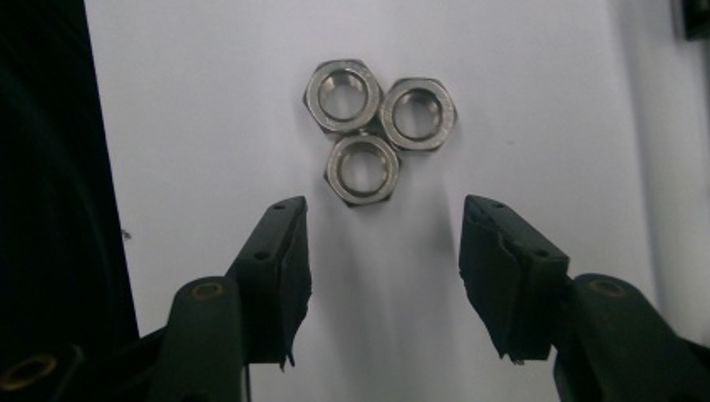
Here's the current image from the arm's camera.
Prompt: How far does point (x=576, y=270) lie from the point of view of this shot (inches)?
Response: approximately 4.5 in

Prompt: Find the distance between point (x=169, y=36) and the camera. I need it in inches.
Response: approximately 4.6 in

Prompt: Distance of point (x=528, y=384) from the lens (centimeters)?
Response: approximately 11.7 cm

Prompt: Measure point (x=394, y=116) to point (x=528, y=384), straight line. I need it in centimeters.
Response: approximately 9.6 cm

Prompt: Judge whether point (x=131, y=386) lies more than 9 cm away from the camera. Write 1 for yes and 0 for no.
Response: 0

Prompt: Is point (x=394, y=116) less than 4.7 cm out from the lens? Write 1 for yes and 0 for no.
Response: 0

